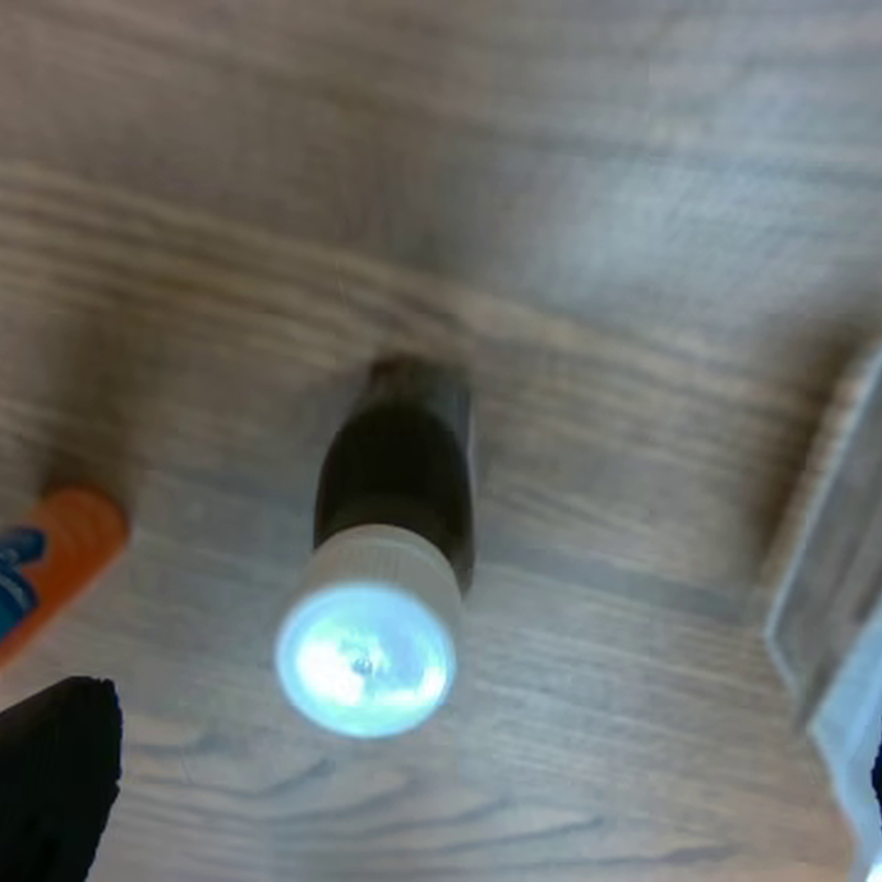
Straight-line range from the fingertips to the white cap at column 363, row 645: 33 mm.
